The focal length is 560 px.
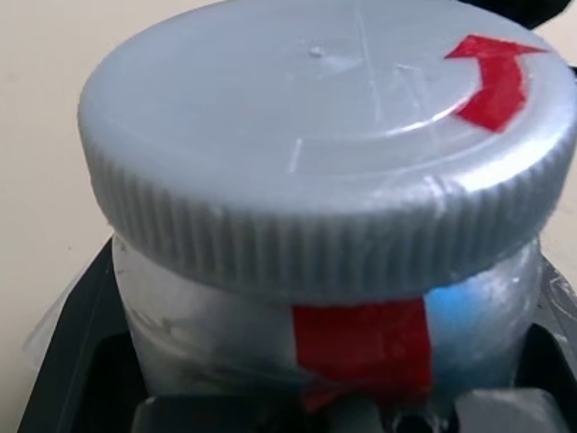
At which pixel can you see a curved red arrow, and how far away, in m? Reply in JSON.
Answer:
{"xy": [493, 80], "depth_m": 0.067}

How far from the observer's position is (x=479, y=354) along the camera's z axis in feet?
0.229

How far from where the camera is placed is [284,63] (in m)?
0.071

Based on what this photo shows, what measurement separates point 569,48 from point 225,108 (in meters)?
0.543

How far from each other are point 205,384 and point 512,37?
0.200 feet

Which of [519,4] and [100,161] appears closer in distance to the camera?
[100,161]

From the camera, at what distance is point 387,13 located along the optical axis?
0.269 ft

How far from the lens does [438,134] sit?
0.193 ft

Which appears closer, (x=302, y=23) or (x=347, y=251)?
(x=347, y=251)

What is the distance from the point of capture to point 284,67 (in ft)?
0.231

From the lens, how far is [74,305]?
8.4 cm

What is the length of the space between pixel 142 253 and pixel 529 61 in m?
0.053

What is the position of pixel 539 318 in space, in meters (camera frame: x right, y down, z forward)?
(0.034, 0.014, 0.080)

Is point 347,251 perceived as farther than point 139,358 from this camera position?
No

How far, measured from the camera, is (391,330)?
0.205 ft

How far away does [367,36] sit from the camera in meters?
0.077

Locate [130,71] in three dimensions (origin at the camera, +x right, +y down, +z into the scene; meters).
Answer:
(-0.021, -0.019, 0.071)
